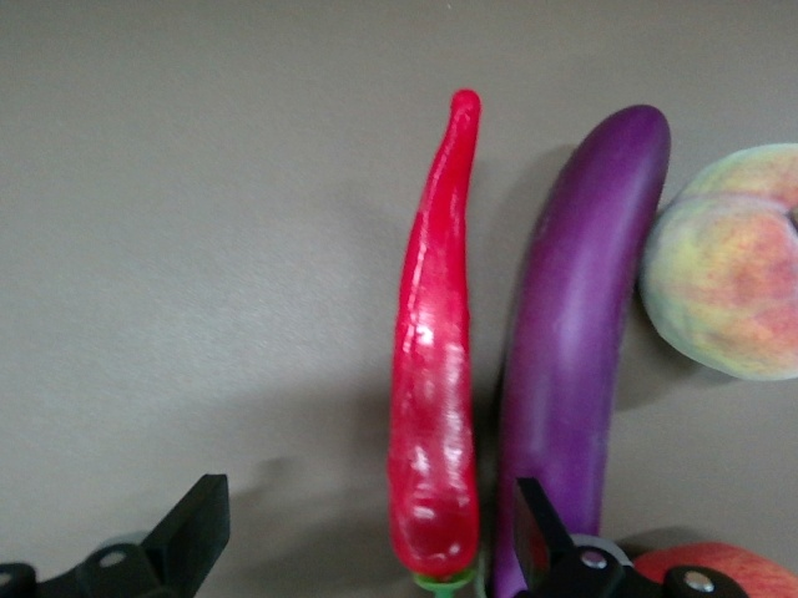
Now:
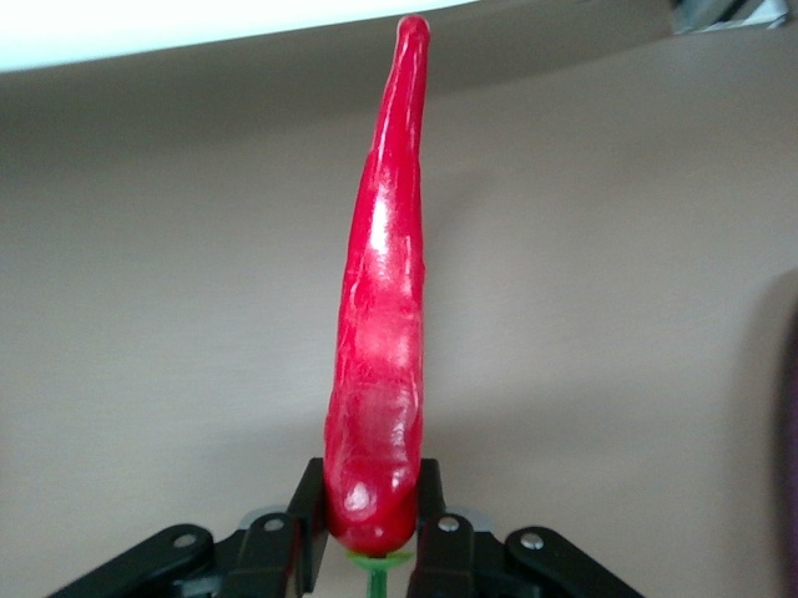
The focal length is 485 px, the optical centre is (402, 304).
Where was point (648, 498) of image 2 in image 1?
[338, 385]
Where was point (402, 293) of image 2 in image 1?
moved
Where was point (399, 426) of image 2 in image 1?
moved
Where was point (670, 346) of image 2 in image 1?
[386, 207]
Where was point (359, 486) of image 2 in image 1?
moved
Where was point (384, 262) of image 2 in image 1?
moved
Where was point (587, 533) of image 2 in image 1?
[257, 426]
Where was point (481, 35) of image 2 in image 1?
out of view
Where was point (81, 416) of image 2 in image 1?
out of view
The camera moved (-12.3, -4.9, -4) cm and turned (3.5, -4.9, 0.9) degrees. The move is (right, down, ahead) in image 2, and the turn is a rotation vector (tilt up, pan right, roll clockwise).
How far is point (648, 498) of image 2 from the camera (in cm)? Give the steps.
Match in image 1: (338, 385)
Lens distortion: small
With the camera's turn undone = (338, 385) rotated by (-3.5, 4.9, -0.9) degrees = (381, 416)
Shift in x = 381 - 648 = -267 px
Pixels from centre = 381 - 402 = -21 px
Depth = (focal length * move right - pixels from centre * move ahead) / shift = (485 * (-12.3) - (-21) * (-4)) / (-267) = (-5965.5 - 84) / (-267) = -6049.5 / (-267) = 22.7 cm
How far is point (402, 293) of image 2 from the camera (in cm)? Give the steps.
Match in image 1: it moved, so can't triangulate
Depth ~ 14.8 cm
